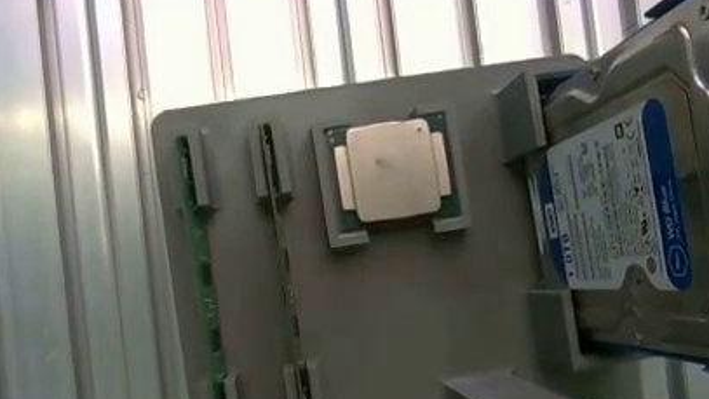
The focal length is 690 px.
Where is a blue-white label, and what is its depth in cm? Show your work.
Pixel: (607, 201)
Edge pixels: (594, 127), (621, 285)
Apparent size = sqrt((621 - 594)^2 + (285 - 127)^2) = 160 px
Actual size: about 5.7 cm
Depth = focal length * actual size / apparent size = 690 * 5.7 / 160 = 24.6 cm
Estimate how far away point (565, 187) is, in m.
0.274
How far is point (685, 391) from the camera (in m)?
0.326
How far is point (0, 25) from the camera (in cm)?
32.3
